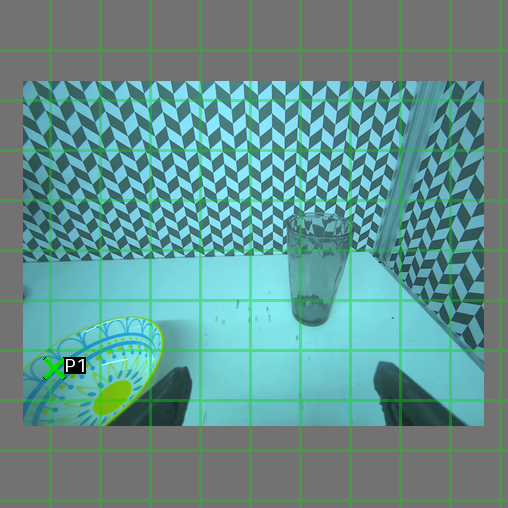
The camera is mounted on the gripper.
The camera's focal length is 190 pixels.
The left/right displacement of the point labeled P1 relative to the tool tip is 228 millimeters to the left.
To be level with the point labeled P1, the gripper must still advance 67 millimeters.
